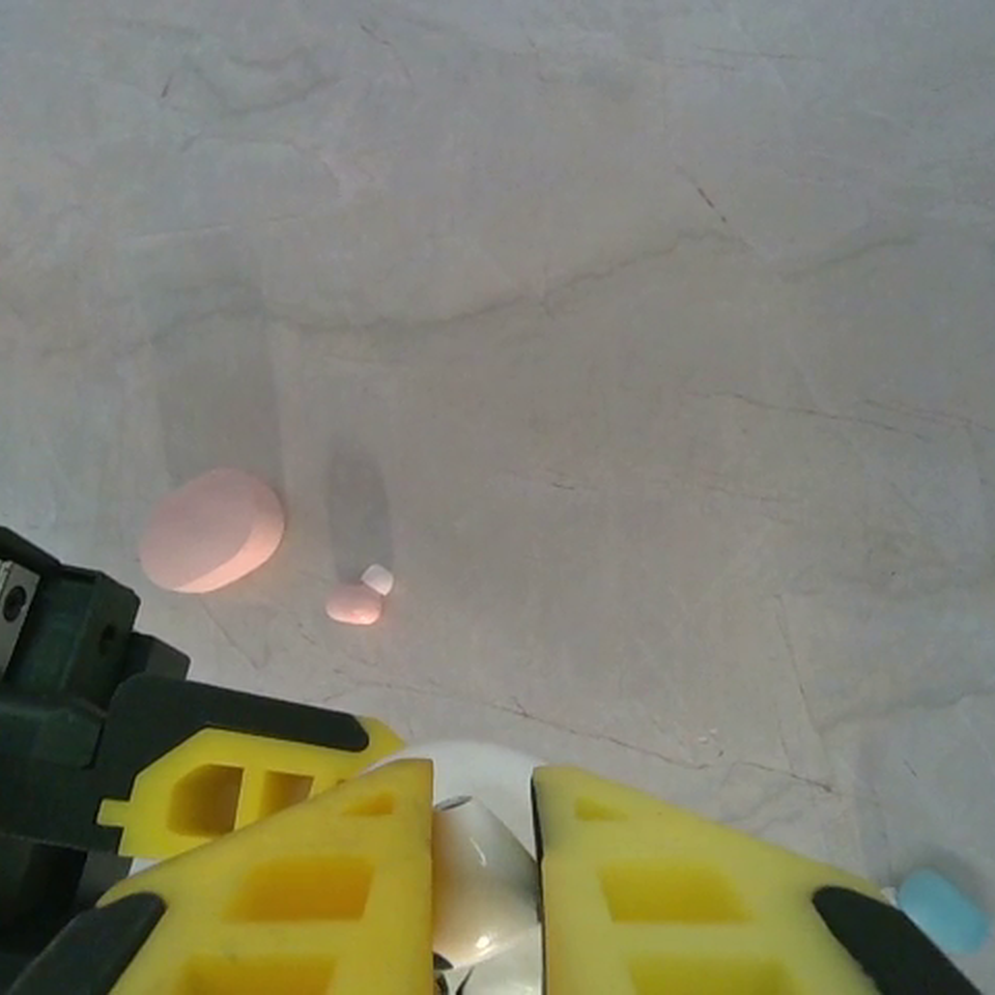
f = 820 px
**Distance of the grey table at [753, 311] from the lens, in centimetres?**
27.6 centimetres

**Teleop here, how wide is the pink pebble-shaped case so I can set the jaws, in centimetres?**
4.3 centimetres

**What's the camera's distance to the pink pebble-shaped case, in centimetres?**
31.6 centimetres

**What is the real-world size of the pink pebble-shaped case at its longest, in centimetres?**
6.1 centimetres

